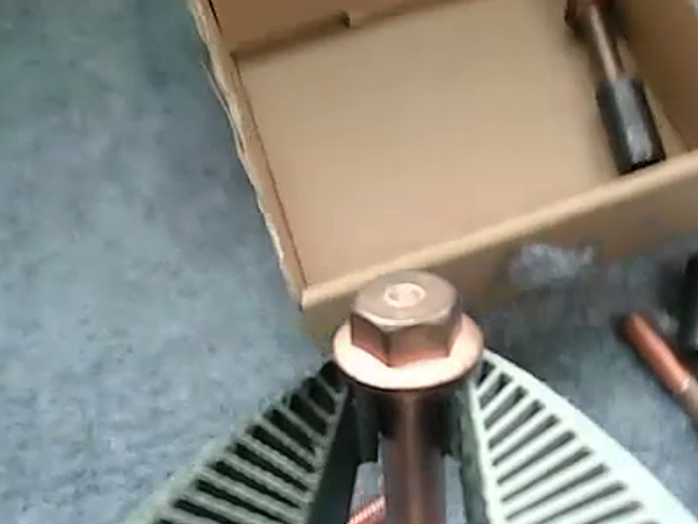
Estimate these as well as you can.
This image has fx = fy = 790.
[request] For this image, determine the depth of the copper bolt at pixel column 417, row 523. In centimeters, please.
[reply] 12.2 cm
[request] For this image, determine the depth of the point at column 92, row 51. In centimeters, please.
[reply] 33.5 cm
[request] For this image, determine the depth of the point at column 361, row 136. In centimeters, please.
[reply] 30.1 cm
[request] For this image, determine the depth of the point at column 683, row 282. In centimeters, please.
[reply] 26.3 cm
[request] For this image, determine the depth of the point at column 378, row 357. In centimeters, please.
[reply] 11.3 cm
